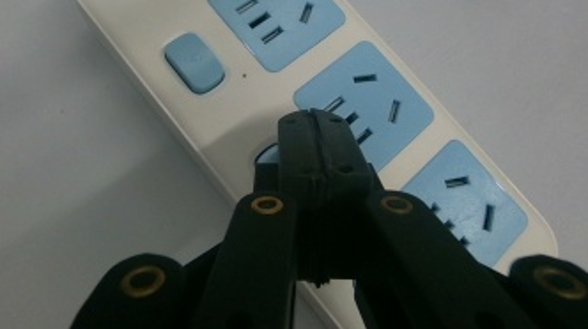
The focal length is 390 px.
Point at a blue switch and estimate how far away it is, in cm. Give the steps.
Pixel: (192, 64)
Edge pixels: (176, 39), (213, 86)
Size in pixels = sqrt((213 - 176)**2 + (86 - 39)**2) = 60 px
Actual size ~ 1.8 cm
Depth = focal length * actual size / size in pixels = 390 * 1.8 / 60 = 11.7 cm
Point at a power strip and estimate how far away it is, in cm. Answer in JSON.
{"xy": [154, 4], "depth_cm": 11.7}
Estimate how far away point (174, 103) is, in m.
0.11
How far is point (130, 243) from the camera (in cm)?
12.5
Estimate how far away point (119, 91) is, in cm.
13.7
